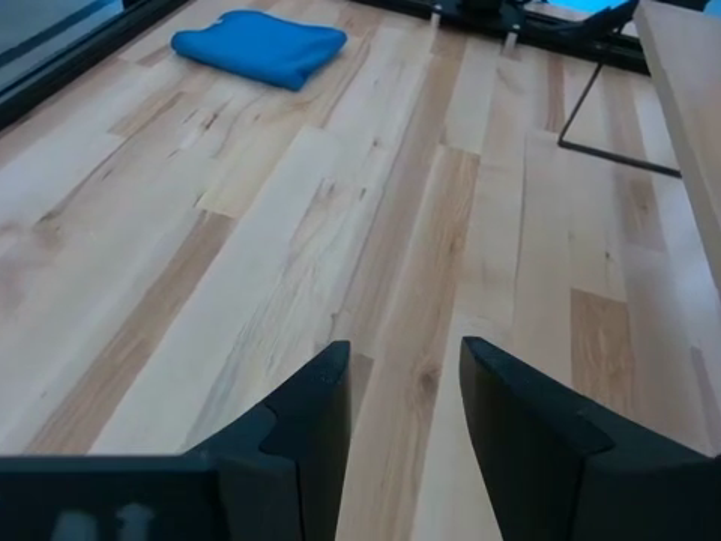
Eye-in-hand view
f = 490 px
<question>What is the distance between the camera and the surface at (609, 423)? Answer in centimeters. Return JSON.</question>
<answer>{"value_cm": 6.6}</answer>
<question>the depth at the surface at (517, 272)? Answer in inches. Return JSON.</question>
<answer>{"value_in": 15.3}</answer>
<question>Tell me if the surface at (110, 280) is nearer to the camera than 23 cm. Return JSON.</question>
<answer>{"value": false}</answer>
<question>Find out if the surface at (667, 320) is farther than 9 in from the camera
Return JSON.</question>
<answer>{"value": true}</answer>
